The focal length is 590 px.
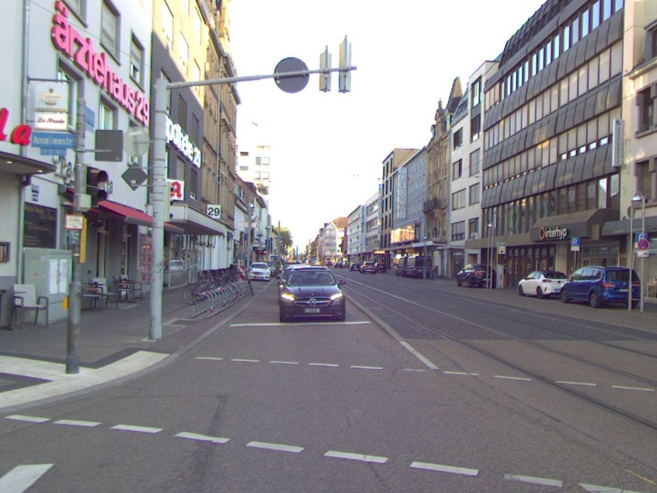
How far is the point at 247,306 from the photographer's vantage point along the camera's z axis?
68.9 feet

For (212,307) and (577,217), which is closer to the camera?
(212,307)

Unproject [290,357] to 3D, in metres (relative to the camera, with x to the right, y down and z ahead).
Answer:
(-0.62, 1.77, 9.83)

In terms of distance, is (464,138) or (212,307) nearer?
(212,307)

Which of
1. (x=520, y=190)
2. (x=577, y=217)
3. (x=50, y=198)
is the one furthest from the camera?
(x=520, y=190)

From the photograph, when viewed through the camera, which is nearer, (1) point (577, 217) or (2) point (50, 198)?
(2) point (50, 198)

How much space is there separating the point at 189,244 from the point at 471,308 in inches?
790

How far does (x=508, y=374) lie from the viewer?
8384mm

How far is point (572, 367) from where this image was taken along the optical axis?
29.6 feet

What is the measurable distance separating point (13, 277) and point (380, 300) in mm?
13035

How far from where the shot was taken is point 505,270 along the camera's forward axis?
47903mm

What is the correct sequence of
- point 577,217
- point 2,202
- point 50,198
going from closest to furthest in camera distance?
point 2,202
point 50,198
point 577,217

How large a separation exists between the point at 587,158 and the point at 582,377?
29270 millimetres

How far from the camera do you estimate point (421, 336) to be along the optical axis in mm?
12286

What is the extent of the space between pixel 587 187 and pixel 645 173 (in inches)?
222

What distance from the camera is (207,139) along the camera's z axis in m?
42.2

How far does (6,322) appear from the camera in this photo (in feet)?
41.5

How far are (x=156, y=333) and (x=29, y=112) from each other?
609 centimetres

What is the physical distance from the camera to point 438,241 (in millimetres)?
69350

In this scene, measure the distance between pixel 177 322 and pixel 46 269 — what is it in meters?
3.18

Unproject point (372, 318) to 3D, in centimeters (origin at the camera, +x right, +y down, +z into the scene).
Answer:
(117, 181, 1543)

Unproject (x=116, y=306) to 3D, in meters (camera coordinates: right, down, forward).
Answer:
(-6.39, 1.72, 18.08)

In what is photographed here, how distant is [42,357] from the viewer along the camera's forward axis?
934 centimetres
